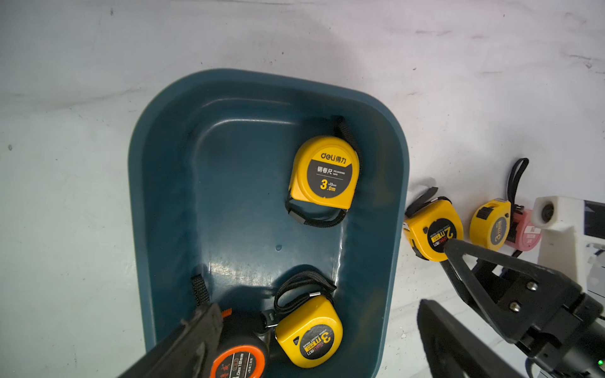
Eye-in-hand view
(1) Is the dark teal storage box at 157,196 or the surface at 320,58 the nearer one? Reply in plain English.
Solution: the dark teal storage box at 157,196
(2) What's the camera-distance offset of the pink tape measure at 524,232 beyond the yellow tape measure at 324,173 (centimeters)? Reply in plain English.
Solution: The pink tape measure at 524,232 is 13.1 centimeters farther back.
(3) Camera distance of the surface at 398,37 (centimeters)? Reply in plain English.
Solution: It's about 19.5 centimeters away.
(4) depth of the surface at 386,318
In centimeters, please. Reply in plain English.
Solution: The surface at 386,318 sits about 17.6 centimeters away.
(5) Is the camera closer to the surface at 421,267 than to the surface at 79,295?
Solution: no
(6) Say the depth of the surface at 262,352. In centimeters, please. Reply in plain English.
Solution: Maybe 17.0 centimeters.
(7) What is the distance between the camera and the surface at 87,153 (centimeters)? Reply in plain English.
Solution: The surface at 87,153 sits about 13.9 centimeters away.
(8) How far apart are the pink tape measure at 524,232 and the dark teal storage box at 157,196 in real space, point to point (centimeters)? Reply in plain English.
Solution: About 43.3 centimeters, straight-line.
